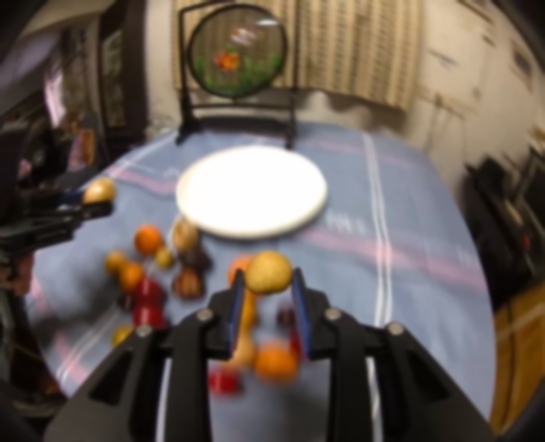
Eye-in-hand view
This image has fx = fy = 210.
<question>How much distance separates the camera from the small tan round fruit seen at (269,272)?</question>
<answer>10.8 cm</answer>
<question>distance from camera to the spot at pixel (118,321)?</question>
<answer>18.8 cm</answer>
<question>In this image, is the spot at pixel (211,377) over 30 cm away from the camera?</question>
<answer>no</answer>
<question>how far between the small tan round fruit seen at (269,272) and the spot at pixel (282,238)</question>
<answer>18.9 cm</answer>
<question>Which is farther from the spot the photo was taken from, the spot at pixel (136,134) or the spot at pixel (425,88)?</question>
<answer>the spot at pixel (136,134)</answer>
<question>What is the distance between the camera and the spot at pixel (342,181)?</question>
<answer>39.7 cm</answer>
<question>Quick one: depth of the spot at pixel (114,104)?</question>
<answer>118.4 cm</answer>
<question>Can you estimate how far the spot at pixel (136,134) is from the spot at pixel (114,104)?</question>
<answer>39.8 cm</answer>
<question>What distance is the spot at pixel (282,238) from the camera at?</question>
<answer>29.6 cm</answer>
